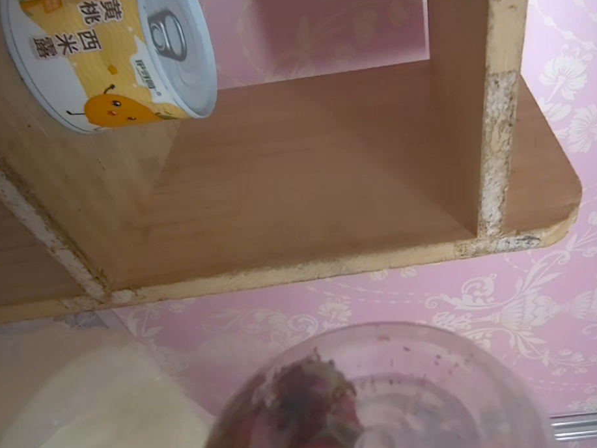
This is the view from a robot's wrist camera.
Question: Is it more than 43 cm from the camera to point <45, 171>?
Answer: no

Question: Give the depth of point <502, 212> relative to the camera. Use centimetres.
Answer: approximately 20.5 cm

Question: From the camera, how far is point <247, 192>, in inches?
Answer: approximately 11.6 in

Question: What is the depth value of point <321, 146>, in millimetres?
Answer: approximately 309 mm

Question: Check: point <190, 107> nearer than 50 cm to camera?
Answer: yes

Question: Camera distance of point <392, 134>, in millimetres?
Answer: approximately 300 mm

